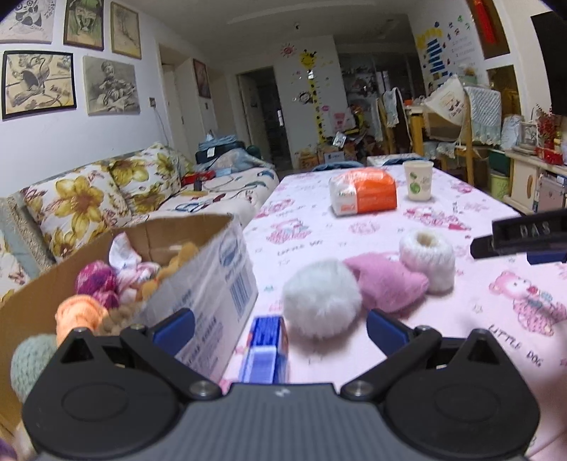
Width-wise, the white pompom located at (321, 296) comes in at 6.7 cm.
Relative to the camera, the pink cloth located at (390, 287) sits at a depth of 21.4 cm.
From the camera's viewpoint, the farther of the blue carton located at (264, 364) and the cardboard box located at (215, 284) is the cardboard box.
